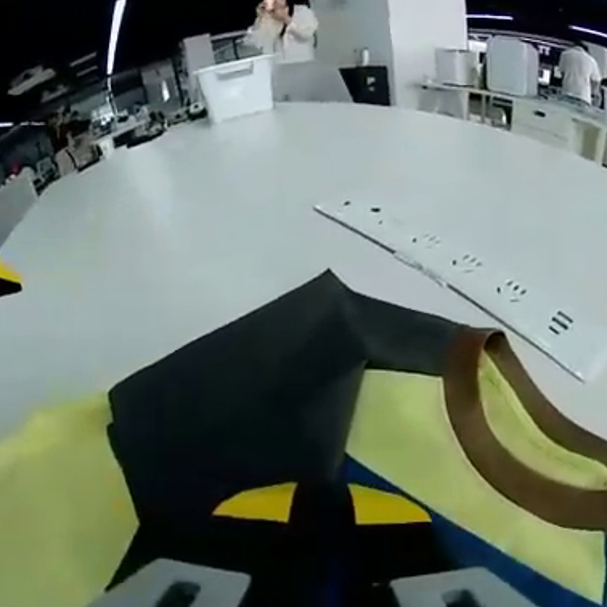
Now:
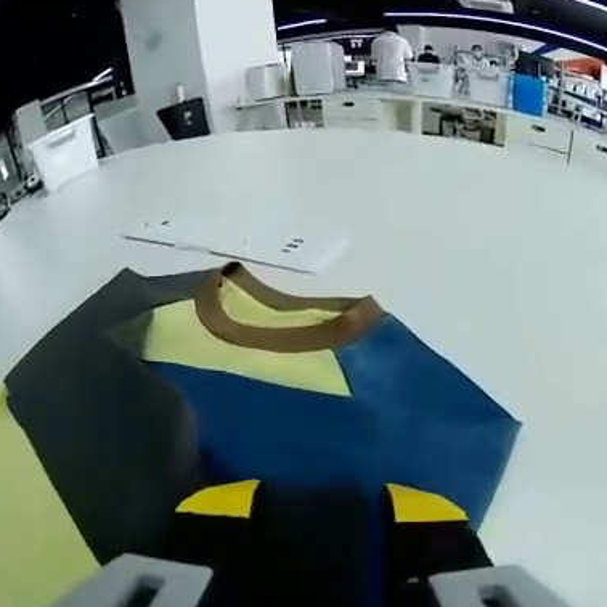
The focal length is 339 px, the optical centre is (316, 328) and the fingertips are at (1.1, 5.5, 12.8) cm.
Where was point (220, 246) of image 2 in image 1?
[464, 283]
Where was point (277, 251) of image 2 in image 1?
[543, 326]
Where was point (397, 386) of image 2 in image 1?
out of view
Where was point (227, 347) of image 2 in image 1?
[485, 491]
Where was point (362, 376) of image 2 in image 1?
out of view
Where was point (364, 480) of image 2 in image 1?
out of view
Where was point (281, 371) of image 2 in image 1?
[546, 555]
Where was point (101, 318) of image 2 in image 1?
[292, 353]
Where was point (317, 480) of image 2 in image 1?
out of view
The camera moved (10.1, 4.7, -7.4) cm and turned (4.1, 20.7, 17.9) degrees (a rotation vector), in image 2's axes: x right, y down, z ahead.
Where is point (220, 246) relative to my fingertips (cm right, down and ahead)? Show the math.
Same point in image 1: (464, 283)
Lens distortion: too large to triangulate
Depth by eye ~ 32.1 cm
Right of the camera ~ -9.6 cm
Down from the camera ~ -8.2 cm
From the fingertips = (right, down, depth) - fingertips = (-9.6, -8.2, 32.1) - (1.1, 5.5, 12.8) = (-10.7, -13.7, 19.3) cm
Between the fingers? no
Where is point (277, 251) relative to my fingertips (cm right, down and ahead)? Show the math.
Same point in image 1: (543, 326)
Lens distortion: too large to triangulate
Depth by eye ~ 29.8 cm
Right of the camera ~ -3.6 cm
Down from the camera ~ -7.0 cm
From the fingertips = (right, down, depth) - fingertips = (-3.6, -7.0, 29.8) - (1.1, 5.5, 12.8) = (-4.7, -12.5, 17.0) cm
Between the fingers? no
